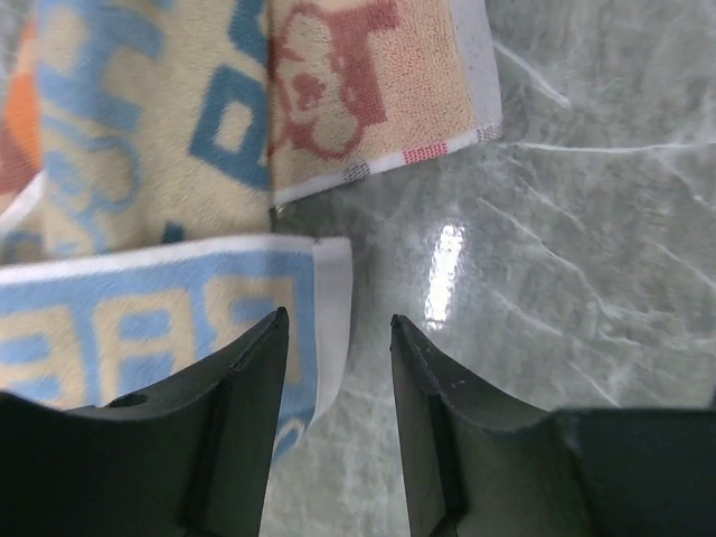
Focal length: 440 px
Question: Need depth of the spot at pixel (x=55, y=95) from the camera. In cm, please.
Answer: 13 cm.

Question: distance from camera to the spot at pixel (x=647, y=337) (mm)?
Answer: 198 mm.

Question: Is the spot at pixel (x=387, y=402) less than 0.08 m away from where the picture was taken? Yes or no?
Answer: No.

